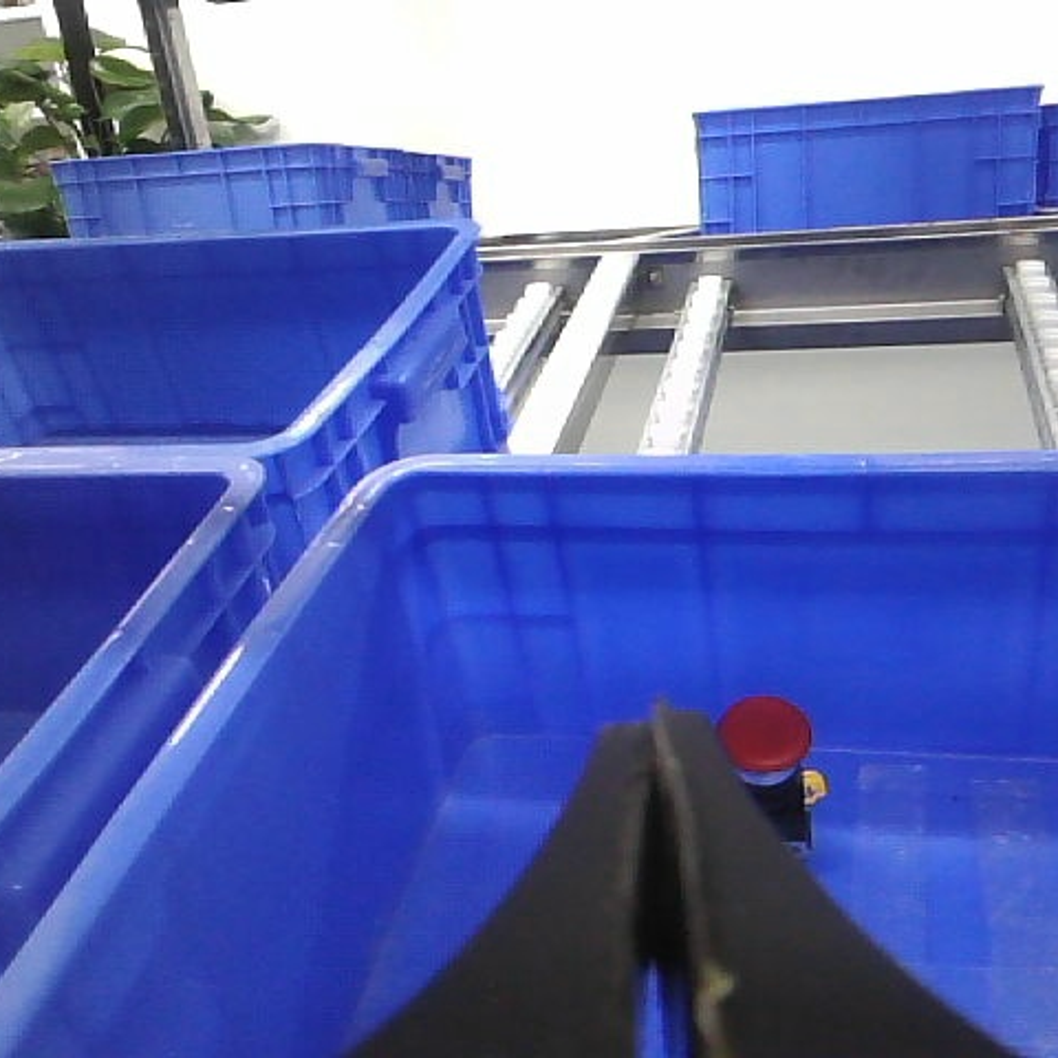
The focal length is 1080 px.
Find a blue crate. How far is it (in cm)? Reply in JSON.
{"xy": [951, 155], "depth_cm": 137.7}
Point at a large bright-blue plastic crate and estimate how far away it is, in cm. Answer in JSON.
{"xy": [283, 186], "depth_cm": 153.1}
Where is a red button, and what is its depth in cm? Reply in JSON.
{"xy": [763, 732], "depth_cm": 43.5}
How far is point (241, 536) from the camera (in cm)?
46.0
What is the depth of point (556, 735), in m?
0.543
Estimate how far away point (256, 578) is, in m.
0.470
